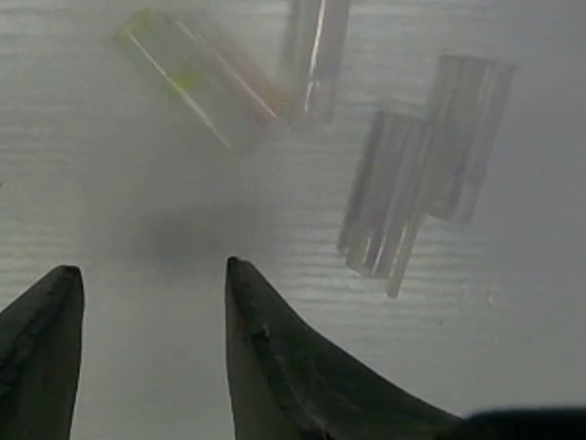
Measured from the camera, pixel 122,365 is 19.7 centimeters away.
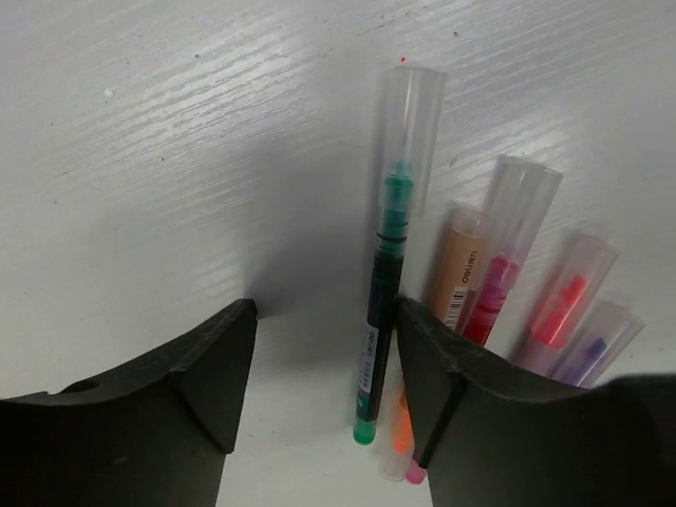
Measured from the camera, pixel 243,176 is 12.9 centimeters away.
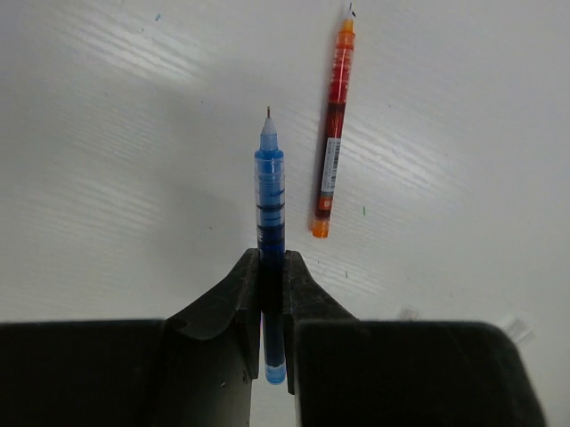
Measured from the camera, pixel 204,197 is 18.7 centimeters away.
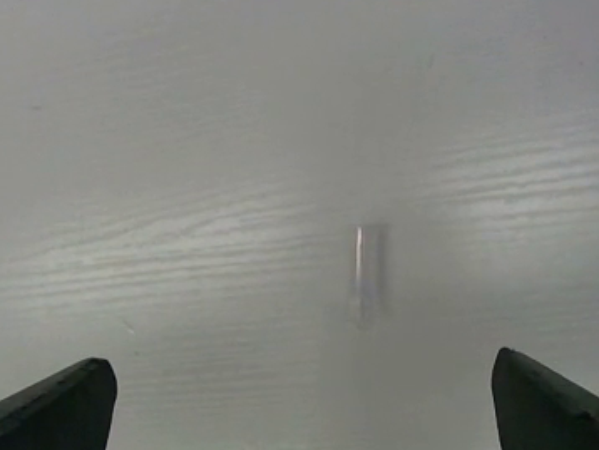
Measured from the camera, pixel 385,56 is 27.2 centimeters away.
